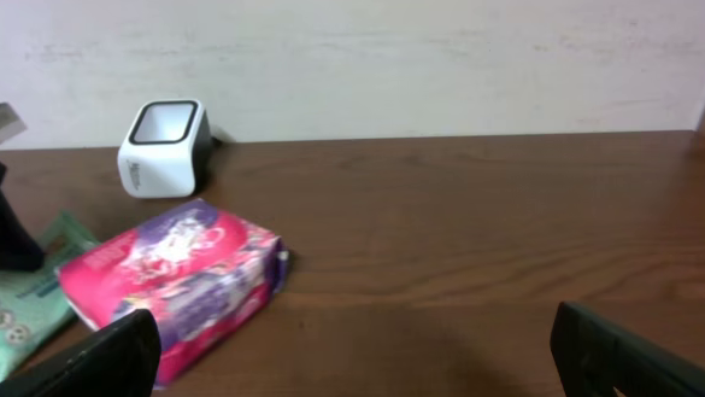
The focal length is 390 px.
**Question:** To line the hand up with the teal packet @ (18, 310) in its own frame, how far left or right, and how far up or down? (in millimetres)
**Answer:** Left by 233 millimetres / down by 113 millimetres

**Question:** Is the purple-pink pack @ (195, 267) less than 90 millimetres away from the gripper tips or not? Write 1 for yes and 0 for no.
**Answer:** 0

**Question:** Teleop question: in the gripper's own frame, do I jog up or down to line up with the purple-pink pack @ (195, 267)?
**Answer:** Down

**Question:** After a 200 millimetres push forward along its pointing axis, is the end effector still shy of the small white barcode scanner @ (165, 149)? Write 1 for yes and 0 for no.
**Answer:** 1

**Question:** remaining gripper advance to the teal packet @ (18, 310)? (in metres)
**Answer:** About 0.142 metres

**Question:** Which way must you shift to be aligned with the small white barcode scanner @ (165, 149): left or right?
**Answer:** Left

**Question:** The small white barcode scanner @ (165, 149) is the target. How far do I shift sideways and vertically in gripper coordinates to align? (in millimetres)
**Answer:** Left by 211 millimetres / down by 60 millimetres

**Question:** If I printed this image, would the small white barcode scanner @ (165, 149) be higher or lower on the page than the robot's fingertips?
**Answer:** Higher

